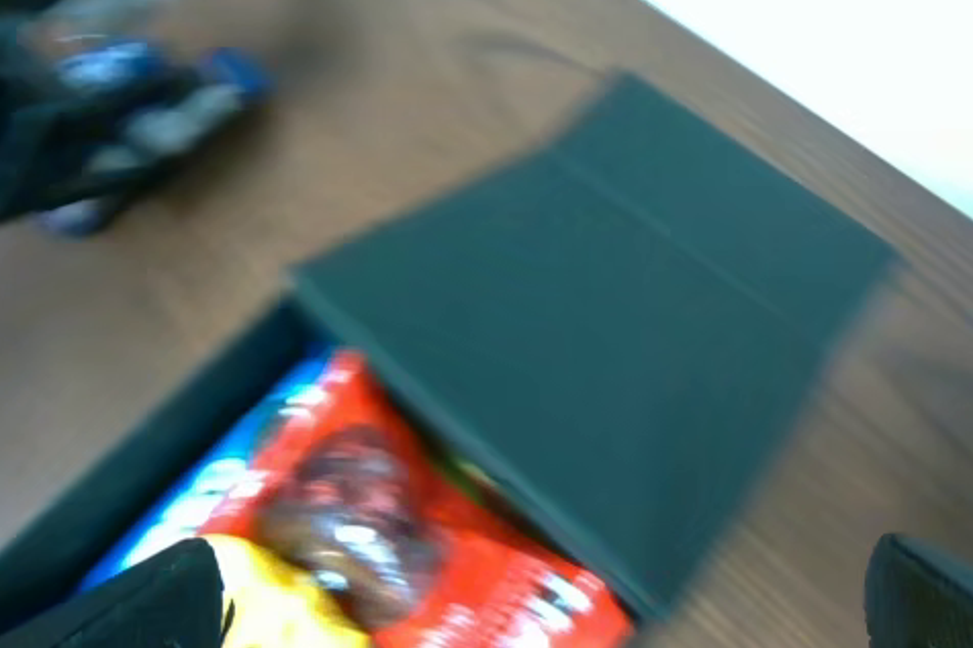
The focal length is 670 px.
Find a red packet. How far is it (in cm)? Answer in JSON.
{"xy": [495, 624], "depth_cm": 24.5}
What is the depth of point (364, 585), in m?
0.255
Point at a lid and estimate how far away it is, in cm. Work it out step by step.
Location: (595, 309)
Edges: (471, 184), (779, 443)
Apparent size = sqrt((779 - 471)**2 + (443 - 184)**2) = 402 px
Real size ~ 19.8 cm
Distance = focal length * real size / apparent size = 670 * 19.8 / 402 = 33.0 cm
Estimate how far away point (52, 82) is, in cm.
28.0
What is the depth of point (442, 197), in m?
0.334
